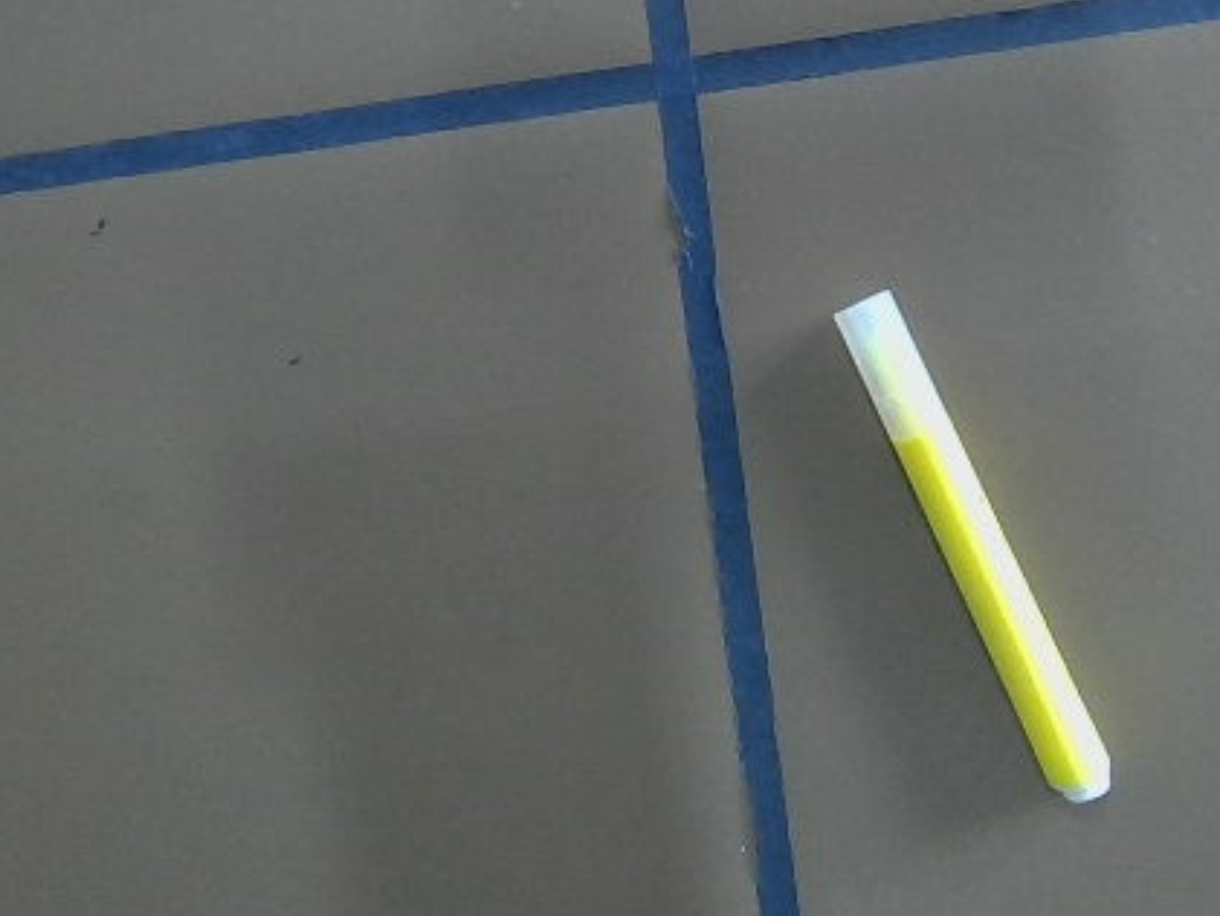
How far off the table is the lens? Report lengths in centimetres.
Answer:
approximately 34.7 centimetres
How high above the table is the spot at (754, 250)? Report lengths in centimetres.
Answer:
approximately 0.0 centimetres
